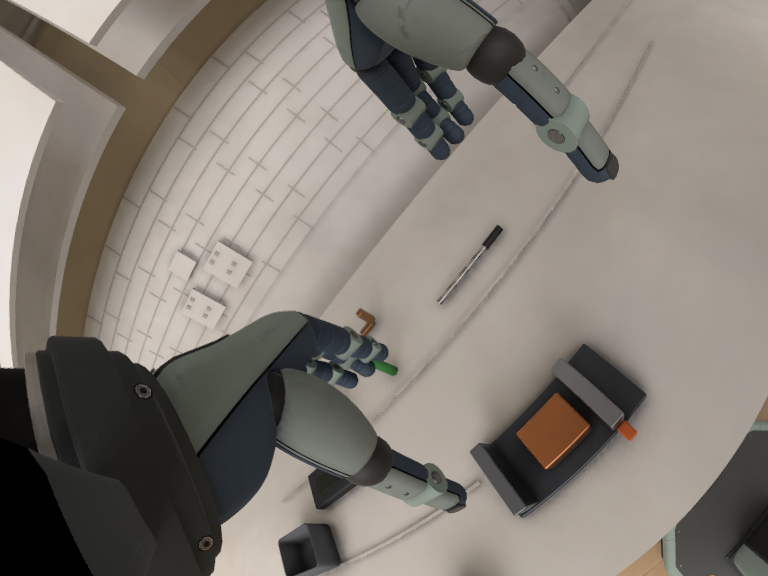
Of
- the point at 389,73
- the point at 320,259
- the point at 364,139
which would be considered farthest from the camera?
the point at 320,259

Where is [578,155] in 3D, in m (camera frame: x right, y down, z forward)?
(0.059, -0.040, 0.069)

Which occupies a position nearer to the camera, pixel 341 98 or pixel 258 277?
pixel 341 98

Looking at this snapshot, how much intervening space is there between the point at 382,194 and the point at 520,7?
129.9 centimetres

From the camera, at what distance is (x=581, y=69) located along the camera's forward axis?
42.4 centimetres

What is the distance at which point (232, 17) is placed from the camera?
61.7 cm

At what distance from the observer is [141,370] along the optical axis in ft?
0.153

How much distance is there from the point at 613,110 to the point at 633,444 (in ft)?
1.640

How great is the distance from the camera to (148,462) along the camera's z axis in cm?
2.8

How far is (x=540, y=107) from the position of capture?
6.2 centimetres

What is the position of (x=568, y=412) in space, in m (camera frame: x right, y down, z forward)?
(0.159, 0.107, 0.201)

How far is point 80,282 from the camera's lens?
0.782 metres

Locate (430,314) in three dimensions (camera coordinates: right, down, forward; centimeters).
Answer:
(7.2, 4.1, 44.7)

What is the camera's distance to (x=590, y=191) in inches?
12.65

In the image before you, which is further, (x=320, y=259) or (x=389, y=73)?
(x=320, y=259)

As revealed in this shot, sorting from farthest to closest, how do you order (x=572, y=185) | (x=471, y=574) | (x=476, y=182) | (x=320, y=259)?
(x=320, y=259) → (x=476, y=182) → (x=572, y=185) → (x=471, y=574)

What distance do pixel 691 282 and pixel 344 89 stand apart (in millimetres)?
1109

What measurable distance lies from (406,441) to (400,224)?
0.455 meters

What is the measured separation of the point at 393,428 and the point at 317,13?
1.260m

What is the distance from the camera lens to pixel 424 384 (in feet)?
1.274

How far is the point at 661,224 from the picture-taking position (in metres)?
0.225

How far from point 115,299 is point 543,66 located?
1451mm
